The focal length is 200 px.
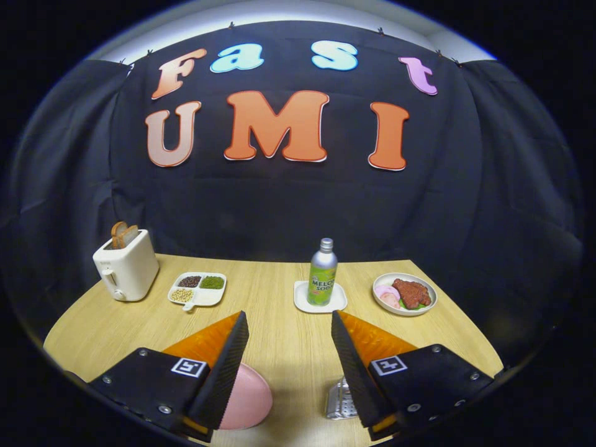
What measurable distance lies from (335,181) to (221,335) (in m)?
0.665

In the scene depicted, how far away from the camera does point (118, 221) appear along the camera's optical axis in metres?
0.709

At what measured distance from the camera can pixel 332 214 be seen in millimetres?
739

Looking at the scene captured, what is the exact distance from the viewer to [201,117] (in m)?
0.591

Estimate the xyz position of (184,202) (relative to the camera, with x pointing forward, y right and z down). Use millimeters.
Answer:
(730, -459, -104)

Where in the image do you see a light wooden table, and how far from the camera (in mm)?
(272, 347), 332 mm

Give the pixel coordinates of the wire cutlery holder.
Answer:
(339,402)

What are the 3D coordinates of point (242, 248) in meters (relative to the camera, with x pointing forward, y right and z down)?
(0.803, -0.226, 0.117)

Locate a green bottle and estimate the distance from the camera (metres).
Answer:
(322, 273), 0.433 metres

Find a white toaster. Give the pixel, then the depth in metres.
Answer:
(126, 268), 0.358 metres

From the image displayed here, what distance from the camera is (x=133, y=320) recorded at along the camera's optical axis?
32.1 cm

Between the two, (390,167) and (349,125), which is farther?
(390,167)

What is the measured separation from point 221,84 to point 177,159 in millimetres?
380

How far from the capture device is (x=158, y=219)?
0.766 m

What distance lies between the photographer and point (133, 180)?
690 millimetres

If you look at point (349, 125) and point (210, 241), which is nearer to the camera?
point (349, 125)

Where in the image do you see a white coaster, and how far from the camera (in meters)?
(339, 304), 0.470 meters

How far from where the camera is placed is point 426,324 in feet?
1.197

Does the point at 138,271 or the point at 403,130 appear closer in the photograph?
the point at 138,271

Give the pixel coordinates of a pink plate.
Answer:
(247, 398)

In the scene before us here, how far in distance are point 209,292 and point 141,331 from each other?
23.0 centimetres

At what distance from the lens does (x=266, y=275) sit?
614mm

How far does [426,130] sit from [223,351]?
89.7 cm
